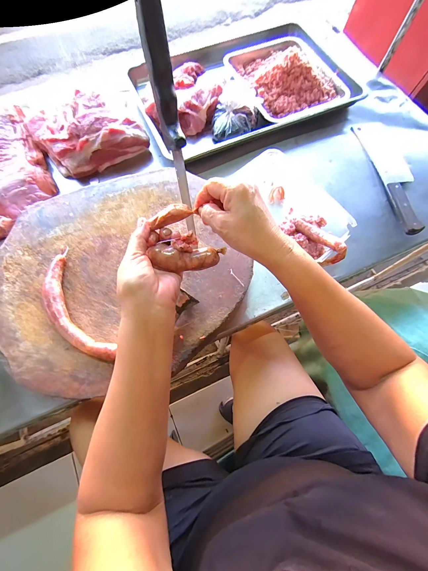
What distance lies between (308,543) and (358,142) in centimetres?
79.9

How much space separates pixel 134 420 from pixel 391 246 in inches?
23.86

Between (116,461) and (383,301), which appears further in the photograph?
(383,301)

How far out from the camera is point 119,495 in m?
0.251

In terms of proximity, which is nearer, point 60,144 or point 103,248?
point 103,248

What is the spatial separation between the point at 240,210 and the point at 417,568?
307 mm

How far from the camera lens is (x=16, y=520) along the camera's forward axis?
3.039 ft

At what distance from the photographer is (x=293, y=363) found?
530 millimetres

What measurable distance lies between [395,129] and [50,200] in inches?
33.87

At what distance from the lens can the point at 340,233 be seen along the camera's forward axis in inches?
20.74

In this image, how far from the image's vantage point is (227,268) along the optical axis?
0.430 meters

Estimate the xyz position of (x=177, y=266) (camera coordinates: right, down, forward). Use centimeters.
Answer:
(-4.6, -2.4, 31.5)

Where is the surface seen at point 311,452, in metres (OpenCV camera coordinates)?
(0.165, 0.283, 0.421)

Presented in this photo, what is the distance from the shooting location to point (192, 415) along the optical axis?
3.271 feet

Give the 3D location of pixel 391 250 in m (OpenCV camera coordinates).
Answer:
(0.393, -0.076, 0.548)

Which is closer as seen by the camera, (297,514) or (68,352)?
(297,514)

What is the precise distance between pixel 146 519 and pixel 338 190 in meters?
0.693

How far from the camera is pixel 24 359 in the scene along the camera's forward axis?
36.5cm

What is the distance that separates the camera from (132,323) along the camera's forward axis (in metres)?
0.267

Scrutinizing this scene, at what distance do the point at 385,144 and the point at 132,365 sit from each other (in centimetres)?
80.1

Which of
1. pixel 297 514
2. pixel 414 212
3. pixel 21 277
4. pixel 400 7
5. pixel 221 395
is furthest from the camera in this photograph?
pixel 400 7

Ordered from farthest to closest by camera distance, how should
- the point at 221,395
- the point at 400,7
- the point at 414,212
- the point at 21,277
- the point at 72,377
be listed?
the point at 400,7
the point at 221,395
the point at 414,212
the point at 21,277
the point at 72,377

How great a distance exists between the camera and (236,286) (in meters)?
0.419
